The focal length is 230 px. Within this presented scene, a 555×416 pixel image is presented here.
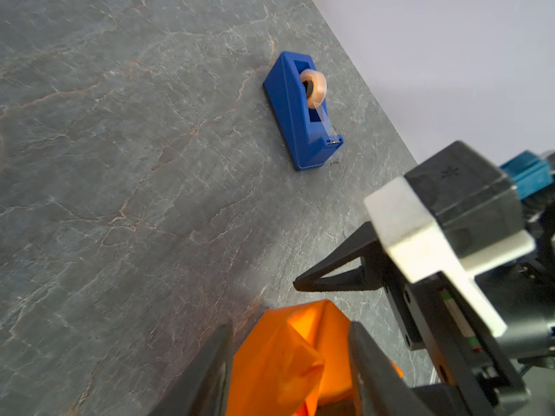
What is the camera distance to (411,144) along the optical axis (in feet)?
1.919

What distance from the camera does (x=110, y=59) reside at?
274 millimetres

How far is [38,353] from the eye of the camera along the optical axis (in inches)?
7.25

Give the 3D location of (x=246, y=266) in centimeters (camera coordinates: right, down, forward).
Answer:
(-3.7, 6.5, 28.2)

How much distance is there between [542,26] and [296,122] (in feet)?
1.570

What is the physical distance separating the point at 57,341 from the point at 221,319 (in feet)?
0.422

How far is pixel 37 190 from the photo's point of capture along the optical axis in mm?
211

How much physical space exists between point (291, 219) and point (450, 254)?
0.245m

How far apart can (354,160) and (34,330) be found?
45.9cm

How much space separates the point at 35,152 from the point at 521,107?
760 millimetres

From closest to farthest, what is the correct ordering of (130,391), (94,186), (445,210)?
(445,210) → (130,391) → (94,186)

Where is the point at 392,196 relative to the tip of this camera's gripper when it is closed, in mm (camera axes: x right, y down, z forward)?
(50, -55, 11)

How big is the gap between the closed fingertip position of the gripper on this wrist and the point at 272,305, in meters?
0.199

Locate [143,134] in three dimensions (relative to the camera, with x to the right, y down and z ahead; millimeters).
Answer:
(-149, -77, 268)

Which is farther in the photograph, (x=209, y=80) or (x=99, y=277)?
(x=209, y=80)

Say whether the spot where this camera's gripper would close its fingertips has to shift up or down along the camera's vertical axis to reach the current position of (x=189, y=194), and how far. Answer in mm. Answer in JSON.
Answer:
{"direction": "up", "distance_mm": 64}

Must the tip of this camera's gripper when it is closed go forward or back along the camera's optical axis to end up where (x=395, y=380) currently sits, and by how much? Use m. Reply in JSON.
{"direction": "back", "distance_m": 0.035}

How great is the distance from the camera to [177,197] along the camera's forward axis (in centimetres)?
26.6

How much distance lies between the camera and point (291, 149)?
14.08 inches

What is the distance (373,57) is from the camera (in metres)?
0.558

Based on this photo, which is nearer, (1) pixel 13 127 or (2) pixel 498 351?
(2) pixel 498 351

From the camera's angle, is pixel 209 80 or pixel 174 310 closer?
pixel 174 310

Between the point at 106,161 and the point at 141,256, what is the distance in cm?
9.8

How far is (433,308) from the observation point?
0.129 metres

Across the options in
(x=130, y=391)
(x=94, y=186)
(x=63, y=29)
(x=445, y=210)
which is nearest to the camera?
(x=445, y=210)

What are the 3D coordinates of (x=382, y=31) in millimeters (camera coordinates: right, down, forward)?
(243, -382, 530)

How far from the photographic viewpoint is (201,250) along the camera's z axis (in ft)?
0.860
